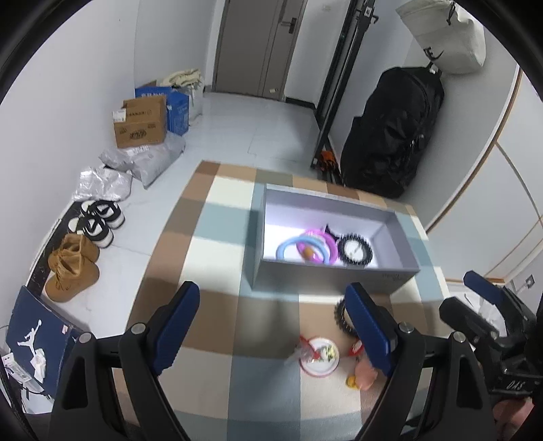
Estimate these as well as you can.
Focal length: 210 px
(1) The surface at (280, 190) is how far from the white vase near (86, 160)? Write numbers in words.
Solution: no white vase in view
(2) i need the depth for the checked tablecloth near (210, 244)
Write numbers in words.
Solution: twenty-three centimetres
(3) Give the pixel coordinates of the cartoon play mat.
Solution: not in this picture
